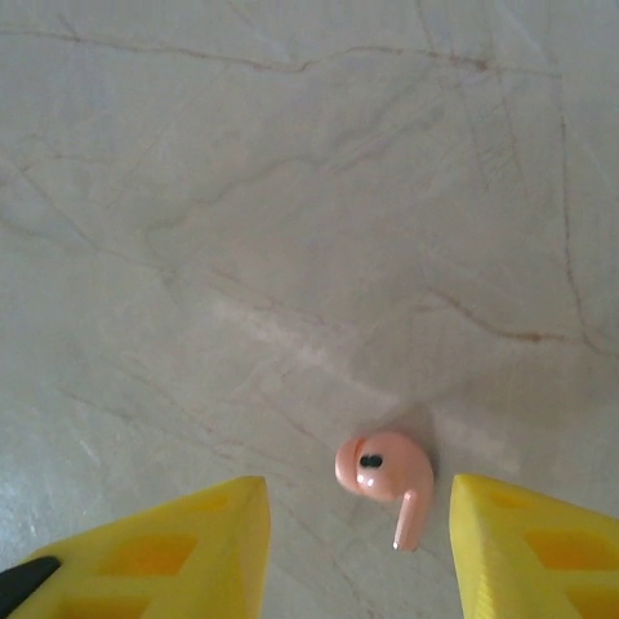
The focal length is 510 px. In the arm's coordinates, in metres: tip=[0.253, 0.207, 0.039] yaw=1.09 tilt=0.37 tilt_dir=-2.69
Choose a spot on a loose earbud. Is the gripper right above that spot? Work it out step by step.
Loose earbud: pixel (388, 476)
Going straight down, the gripper lands at: (393, 432)
Error right in the picture ≈ -0.001 m
Error up in the picture ≈ -0.009 m
Picture right, in the arm's axes = (cos(yaw), sin(yaw)) = (cos(1.09), sin(1.09)) = (0.462, 0.887)
Picture up, in the arm's axes = (-sin(yaw), cos(yaw)) = (-0.887, 0.462)
Move = error right × picture right + error up × picture up = -0.001 × (0.462, 0.887) + (-0.009) × (-0.887, 0.462) = (0.008, -0.005) m
Goal = tip + move = (0.253, 0.207) + (0.008, -0.005) = (0.261, 0.202) m
Length of the move = √(0.008² + (-0.005)²) = 0.009 m
Lined up (within 0.02 m)? 0.009 < 0.02, so yes
